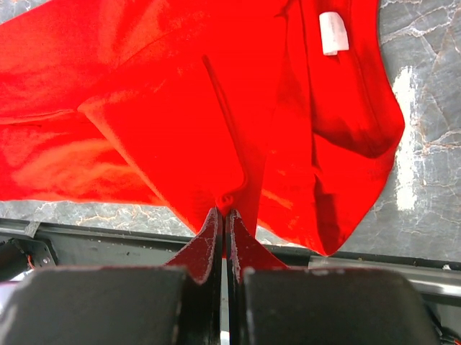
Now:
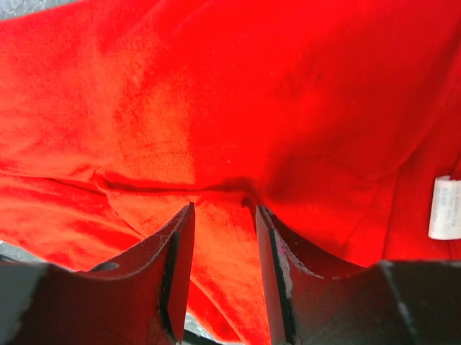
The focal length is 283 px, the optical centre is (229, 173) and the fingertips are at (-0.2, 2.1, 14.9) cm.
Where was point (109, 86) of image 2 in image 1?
[111, 18]
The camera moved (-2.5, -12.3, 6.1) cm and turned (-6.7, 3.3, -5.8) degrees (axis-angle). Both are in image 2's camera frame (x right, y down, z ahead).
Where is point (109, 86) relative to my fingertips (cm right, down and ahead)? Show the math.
In image 1: (111, 18)
Lens distortion: small
With the camera's turn undone = (111, 18) rotated by (6.7, -3.3, 5.8) degrees = (101, -47)
Shift in y = -47 - 86 = -133 px
Pixels from centre = -47 - 173 = -220 px
Depth = (focal length * move down - pixels from centre * move ahead) / shift = (283 * (-12.3) - (-220) * 6.1) / (-133) = (-3480.9 - (-1342)) / (-133) = -2138.9 / (-133) = 16.1 cm
Right of the camera = (x - centre x) * depth / focal length = (109 - 229) * 16.1 / 283 = -6.8 cm
Down from the camera = (y - centre y) * depth / focal length = (86 - 173) * 16.1 / 283 = -4.9 cm
Offset = (right, down, depth) - fingertips = (-6.8, -4.9, 16.1) - (-0.2, 2.1, 14.9) = (-6.6, -7.0, 1.2) cm
Would the fingertips close on that exact spot? no
